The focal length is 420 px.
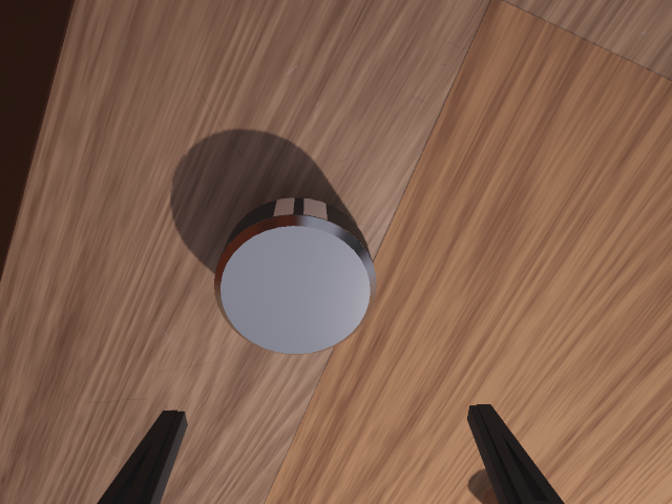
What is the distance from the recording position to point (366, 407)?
0.302 m

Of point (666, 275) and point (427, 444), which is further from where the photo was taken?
point (427, 444)

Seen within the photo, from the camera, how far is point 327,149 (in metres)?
0.220

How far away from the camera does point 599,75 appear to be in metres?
0.211

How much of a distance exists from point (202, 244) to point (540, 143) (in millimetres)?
194

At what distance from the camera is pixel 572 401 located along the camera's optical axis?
31.1 cm

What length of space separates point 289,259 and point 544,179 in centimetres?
14.9

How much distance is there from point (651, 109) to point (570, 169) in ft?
0.157

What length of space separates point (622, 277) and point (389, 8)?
0.706ft

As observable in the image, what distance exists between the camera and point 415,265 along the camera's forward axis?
25.3cm

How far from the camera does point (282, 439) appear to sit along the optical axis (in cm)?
31.2

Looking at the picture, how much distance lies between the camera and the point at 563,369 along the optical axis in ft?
0.972

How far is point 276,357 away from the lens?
10.95 inches

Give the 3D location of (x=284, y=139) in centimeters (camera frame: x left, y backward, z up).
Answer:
(2.7, -21.7, 5.8)

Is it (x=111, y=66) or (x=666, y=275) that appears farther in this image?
(x=666, y=275)

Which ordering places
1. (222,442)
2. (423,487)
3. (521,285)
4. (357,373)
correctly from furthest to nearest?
(423,487), (222,442), (357,373), (521,285)

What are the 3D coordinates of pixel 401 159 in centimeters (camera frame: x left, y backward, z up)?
(-3.5, -22.5, 5.0)

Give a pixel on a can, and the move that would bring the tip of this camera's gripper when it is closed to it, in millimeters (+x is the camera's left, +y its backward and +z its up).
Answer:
[295,277], offset (19, -119, 23)
